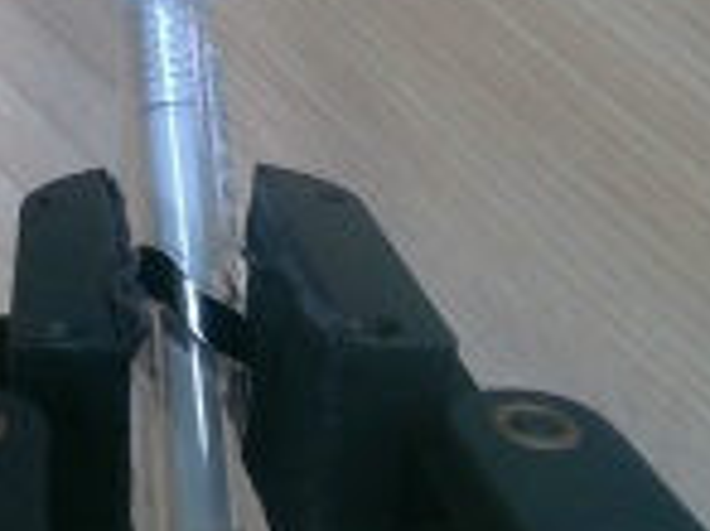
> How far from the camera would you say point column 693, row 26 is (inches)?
6.9 inches
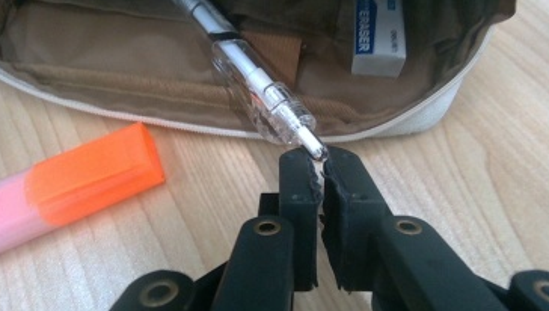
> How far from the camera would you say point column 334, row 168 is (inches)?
3.3 inches
